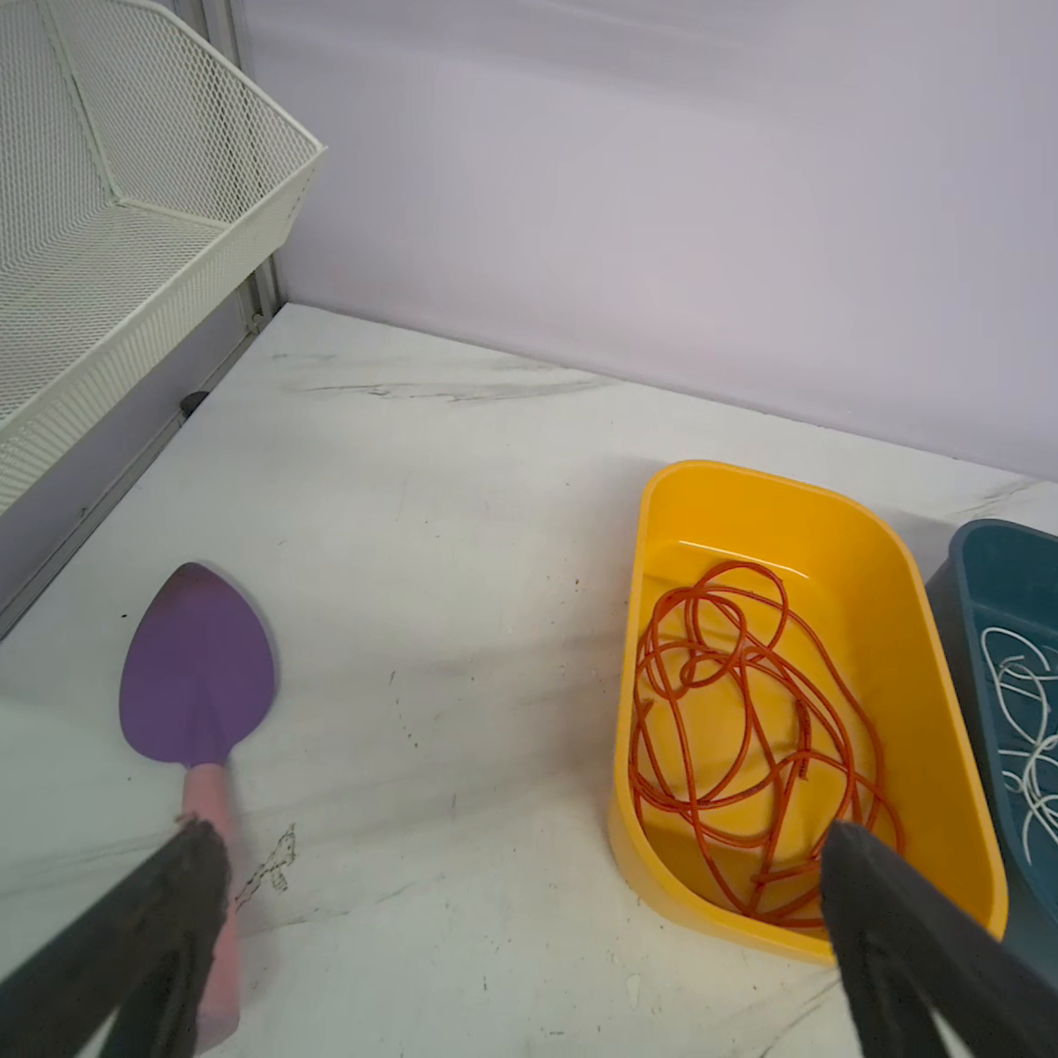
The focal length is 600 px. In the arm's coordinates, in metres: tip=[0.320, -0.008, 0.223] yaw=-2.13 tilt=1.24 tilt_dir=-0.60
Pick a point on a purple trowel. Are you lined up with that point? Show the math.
Purple trowel: pixel (198, 668)
Where the gripper would land if lowered straight down: (458, 1036)
Gap right in the image ≈ -0.145 m
Gap up in the image ≈ 0.138 m
Image right, in the arm's axes = (cos(yaw), sin(yaw)) = (cos(-2.13), sin(-2.13)) = (-0.531, -0.848)
Image up, in the arm's axes = (-sin(yaw), cos(yaw)) = (0.848, -0.531)
Move = gap right × image right + gap up × image up = -0.145 × (-0.531, -0.848) + 0.138 × (0.848, -0.531) = (0.194, 0.050) m
New position = tip + move = (0.320, -0.008) + (0.194, 0.050) = (0.514, 0.042) m
Length of the move = √(0.194² + 0.050²) = 0.200 m
Lined up (within 0.02 m)? 0.200 ≥ 0.02, so no
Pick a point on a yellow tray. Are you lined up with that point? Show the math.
Yellow tray: pixel (754, 512)
Where the gripper would land if lowered straight down: (458, 1036)
Gap right in the image ≈ 0.174 m
Gap up in the image ≈ 0.247 m
Image right, in the arm's axes = (cos(yaw), sin(yaw)) = (cos(-2.13), sin(-2.13)) = (-0.531, -0.848)
Image up, in the arm's axes = (-sin(yaw), cos(yaw)) = (0.848, -0.531)
Move = gap right × image right + gap up × image up = 0.174 × (-0.531, -0.848) + 0.247 × (0.848, -0.531) = (0.117, -0.279) m
New position = tip + move = (0.320, -0.008) + (0.117, -0.279) = (0.437, -0.287) m
Length of the move = √(0.117² + (-0.279)²) = 0.303 m
Lined up (within 0.02 m)? 0.303 ≥ 0.02, so no
